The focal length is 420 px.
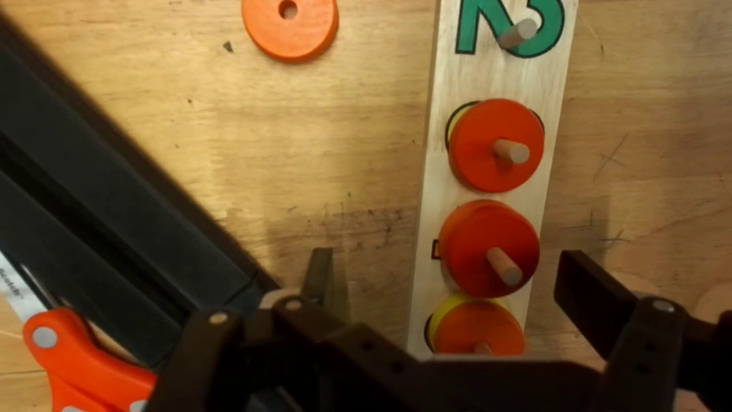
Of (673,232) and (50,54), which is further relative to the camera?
(673,232)

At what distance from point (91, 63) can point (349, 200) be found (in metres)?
0.12

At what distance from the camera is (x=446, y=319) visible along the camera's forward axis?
0.18 meters

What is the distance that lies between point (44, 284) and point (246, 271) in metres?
0.08

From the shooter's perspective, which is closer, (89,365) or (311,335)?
(311,335)

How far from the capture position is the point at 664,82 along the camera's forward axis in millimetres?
182

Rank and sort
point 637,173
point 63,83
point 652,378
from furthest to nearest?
point 637,173, point 63,83, point 652,378

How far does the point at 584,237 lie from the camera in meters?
0.20

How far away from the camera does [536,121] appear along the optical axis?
16.0 cm

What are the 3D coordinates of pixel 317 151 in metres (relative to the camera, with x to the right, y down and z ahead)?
(-0.022, -0.025, 0.183)

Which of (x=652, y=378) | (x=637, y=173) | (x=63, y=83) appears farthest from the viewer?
(x=637, y=173)

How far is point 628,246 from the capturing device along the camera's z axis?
198mm

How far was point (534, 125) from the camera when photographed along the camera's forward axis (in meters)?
0.16

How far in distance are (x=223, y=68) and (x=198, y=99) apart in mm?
17

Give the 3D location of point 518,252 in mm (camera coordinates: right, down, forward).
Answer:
(59, 17, 164)

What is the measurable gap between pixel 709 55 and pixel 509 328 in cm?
14.5

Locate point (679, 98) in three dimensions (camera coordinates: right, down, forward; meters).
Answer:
(0.136, -0.048, 0.183)

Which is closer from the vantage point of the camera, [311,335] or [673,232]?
[311,335]

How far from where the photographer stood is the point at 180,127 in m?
0.18

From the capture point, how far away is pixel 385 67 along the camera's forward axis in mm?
176

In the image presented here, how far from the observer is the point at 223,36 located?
172 millimetres

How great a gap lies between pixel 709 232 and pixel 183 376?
229 millimetres
